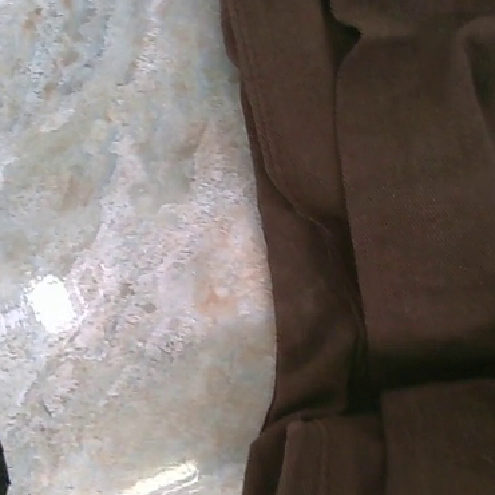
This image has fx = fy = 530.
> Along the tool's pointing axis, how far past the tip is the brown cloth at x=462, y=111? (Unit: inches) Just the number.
6.5
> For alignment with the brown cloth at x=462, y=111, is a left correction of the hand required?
nope
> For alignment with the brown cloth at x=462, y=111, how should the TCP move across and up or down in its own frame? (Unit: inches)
right by 3.5; up by 1.4
